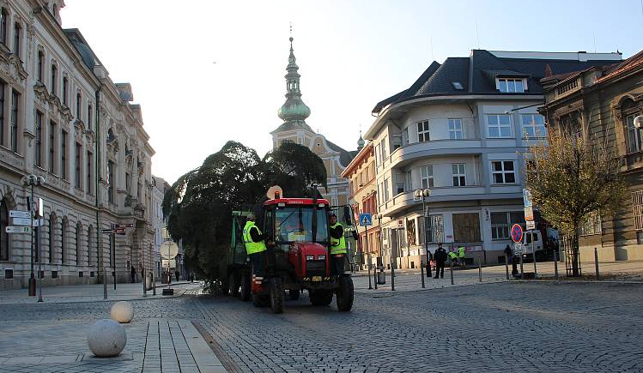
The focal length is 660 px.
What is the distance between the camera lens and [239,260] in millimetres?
21290

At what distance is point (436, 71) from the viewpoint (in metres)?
53.8

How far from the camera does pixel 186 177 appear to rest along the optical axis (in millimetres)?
26649

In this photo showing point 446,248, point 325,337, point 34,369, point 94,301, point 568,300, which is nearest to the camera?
point 34,369

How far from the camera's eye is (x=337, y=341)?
10.1m

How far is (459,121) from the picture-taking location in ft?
166

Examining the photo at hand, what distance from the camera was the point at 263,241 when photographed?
16.6 m

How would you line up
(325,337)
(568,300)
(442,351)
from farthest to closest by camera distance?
(568,300)
(325,337)
(442,351)

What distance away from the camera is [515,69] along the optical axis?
56.6m

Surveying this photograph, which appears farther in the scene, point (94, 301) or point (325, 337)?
point (94, 301)

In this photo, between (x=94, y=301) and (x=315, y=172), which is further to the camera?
(x=315, y=172)

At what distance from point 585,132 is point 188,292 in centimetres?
2041

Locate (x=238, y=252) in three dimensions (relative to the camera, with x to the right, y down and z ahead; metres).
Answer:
(-2.68, 2.13, 21.34)

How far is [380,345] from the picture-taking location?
951 centimetres

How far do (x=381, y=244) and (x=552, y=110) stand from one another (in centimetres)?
3222

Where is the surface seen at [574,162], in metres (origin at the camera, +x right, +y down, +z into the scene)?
(9.09, -0.86, 23.74)

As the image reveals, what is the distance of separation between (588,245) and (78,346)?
28.5 metres

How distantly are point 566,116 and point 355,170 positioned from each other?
154 ft

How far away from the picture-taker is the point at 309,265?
15609 millimetres

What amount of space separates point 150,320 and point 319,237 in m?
4.62

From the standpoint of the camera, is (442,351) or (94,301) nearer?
(442,351)

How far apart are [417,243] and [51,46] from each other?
96.3ft

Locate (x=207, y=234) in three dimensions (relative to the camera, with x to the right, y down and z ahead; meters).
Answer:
(-4.30, 1.81, 24.98)
